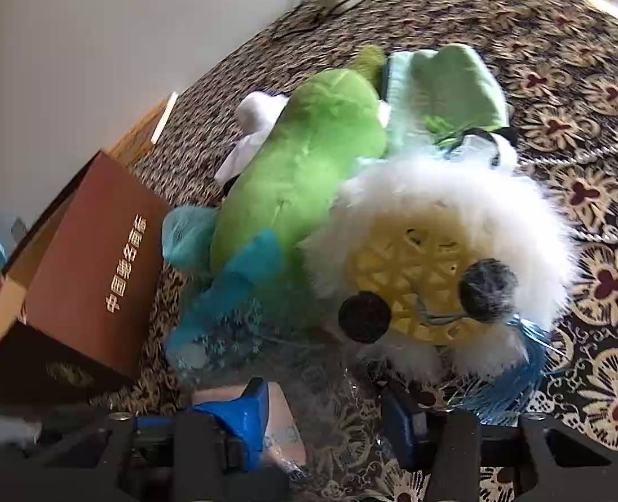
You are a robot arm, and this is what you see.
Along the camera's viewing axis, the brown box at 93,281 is 30 centimetres out.
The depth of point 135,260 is 35 centimetres.
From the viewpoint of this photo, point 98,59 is 69 centimetres away.
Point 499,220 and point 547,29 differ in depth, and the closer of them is point 499,220.
